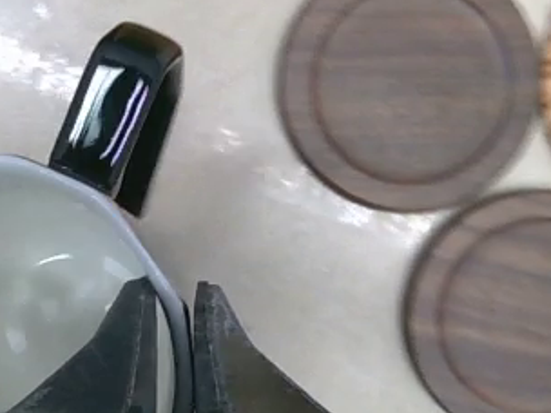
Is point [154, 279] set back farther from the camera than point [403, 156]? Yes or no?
no
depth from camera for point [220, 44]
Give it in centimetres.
25.5 cm
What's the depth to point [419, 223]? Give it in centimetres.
26.2 cm
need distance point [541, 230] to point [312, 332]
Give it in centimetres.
8.7 cm
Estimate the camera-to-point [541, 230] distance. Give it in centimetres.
26.0 cm
